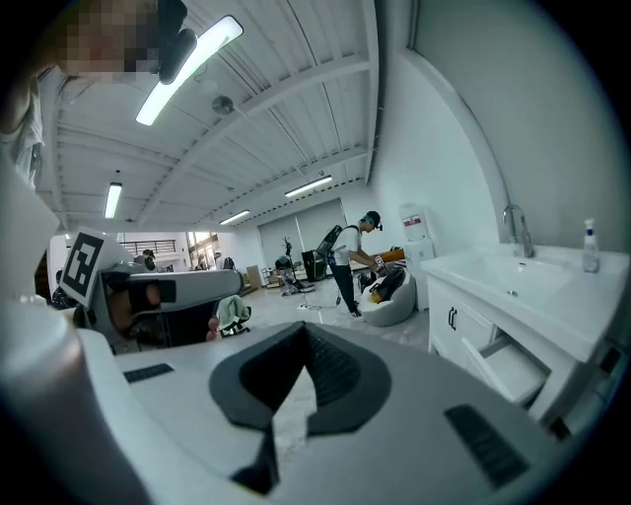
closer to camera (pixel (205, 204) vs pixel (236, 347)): pixel (236, 347)
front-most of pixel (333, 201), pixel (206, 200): pixel (206, 200)
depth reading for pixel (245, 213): 12.6 feet
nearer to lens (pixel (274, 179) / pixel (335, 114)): pixel (335, 114)
